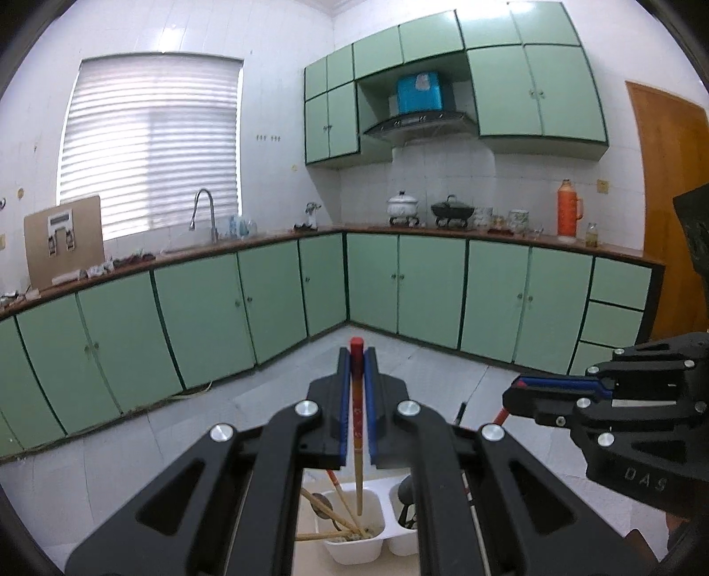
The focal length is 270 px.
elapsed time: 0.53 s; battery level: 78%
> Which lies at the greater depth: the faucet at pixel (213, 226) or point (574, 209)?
The faucet at pixel (213, 226)
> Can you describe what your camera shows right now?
A dark gripper holds a thin stick with a red end above a white container of utensils, with green cabinets, a countertop and a window with blinds behind it.
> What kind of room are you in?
I'm in a kitchen with tiled walls and a light tiled floor.
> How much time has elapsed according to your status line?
0.53 s
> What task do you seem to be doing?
Moving a stick into or out of a utensil holder
